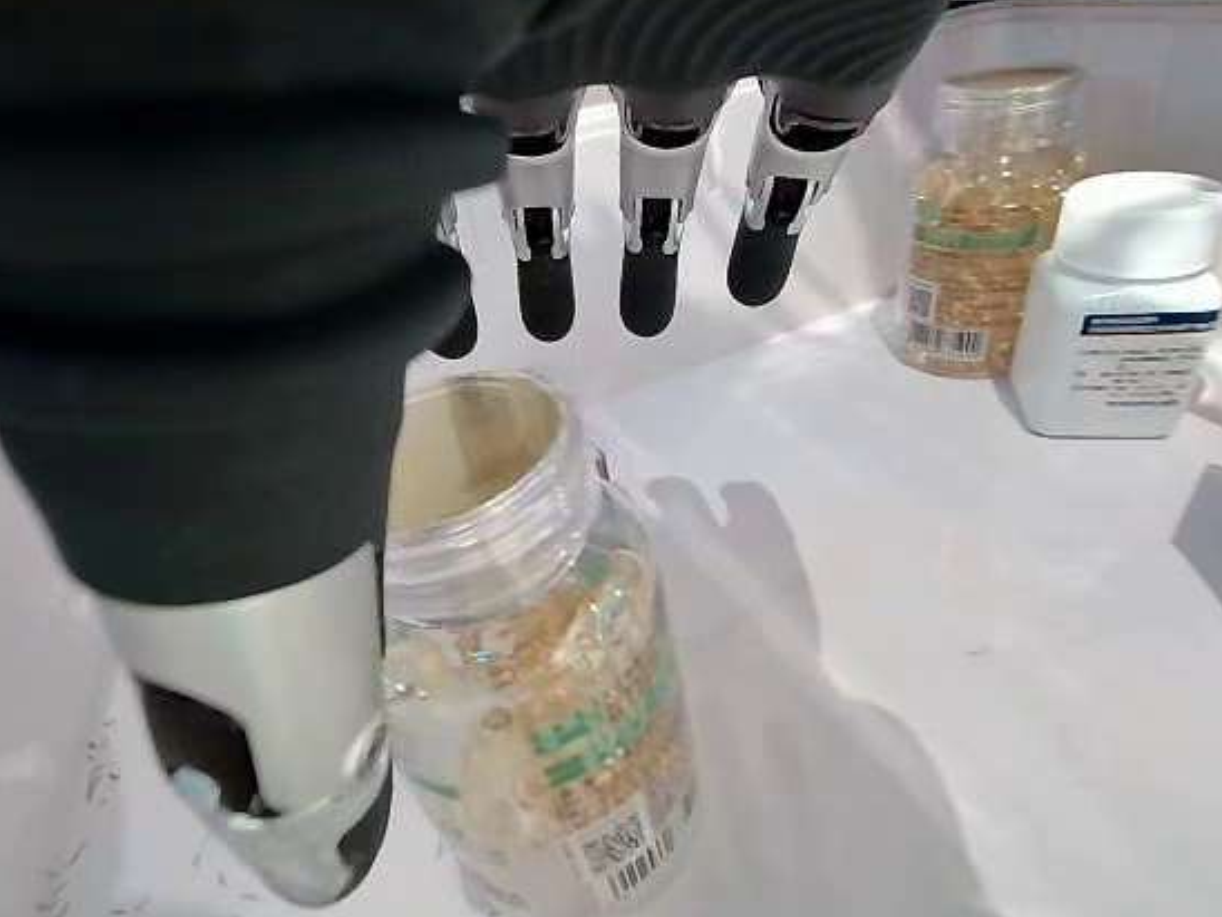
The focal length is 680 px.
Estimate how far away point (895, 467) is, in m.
0.215
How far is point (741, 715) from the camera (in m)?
0.163
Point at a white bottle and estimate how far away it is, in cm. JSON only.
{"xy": [1111, 309], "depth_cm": 18.7}
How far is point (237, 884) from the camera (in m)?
0.155
